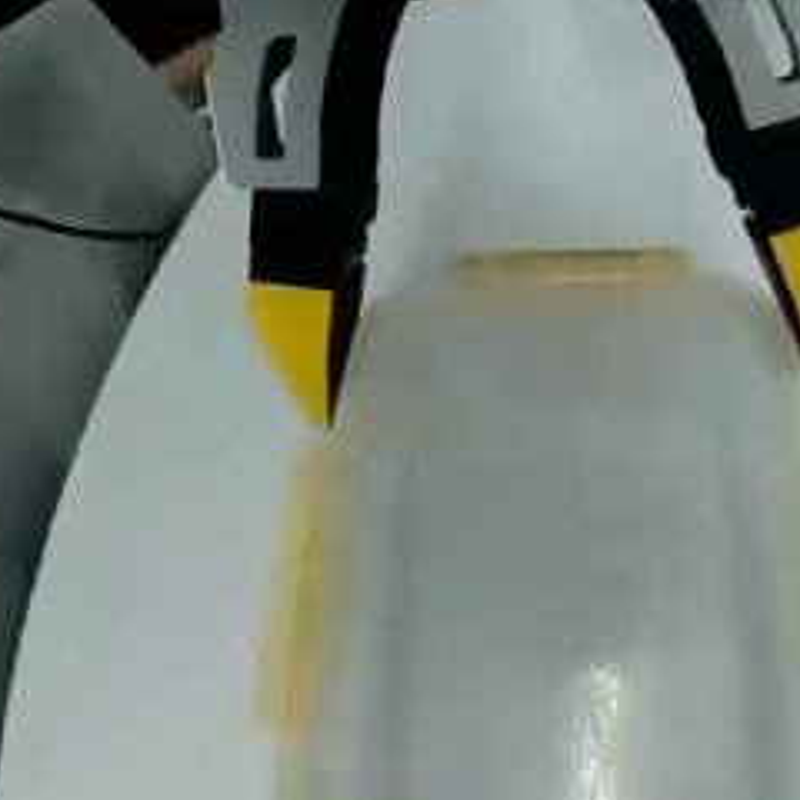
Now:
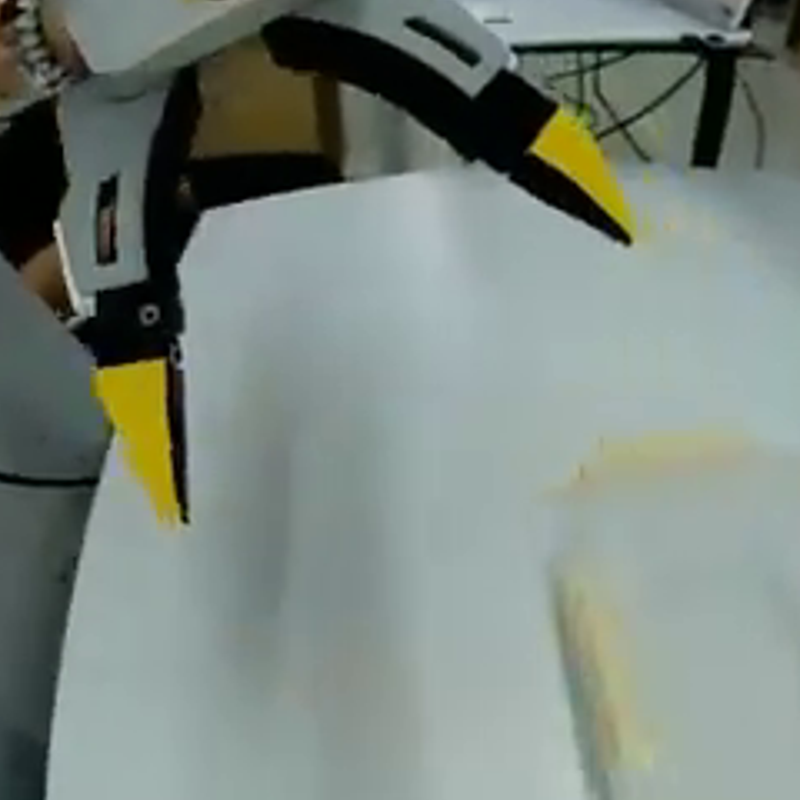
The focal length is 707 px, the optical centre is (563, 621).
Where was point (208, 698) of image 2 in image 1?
[242, 397]
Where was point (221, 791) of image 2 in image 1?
[232, 484]
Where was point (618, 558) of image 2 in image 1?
[716, 287]
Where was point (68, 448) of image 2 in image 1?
[145, 198]
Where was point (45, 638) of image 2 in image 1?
[97, 364]
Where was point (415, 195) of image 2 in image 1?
[549, 8]
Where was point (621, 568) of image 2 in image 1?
[718, 295]
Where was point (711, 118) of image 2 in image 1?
out of view
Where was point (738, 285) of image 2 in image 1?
out of view
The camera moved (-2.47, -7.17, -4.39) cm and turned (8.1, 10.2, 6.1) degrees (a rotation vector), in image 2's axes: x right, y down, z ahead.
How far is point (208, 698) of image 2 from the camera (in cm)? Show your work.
Match in image 1: (242, 397)
Lens distortion: too large to triangulate
Depth by eye: about 27.6 cm
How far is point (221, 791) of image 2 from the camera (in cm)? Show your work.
Match in image 1: (232, 484)
Lens distortion: too large to triangulate
Depth by eye: about 25.6 cm
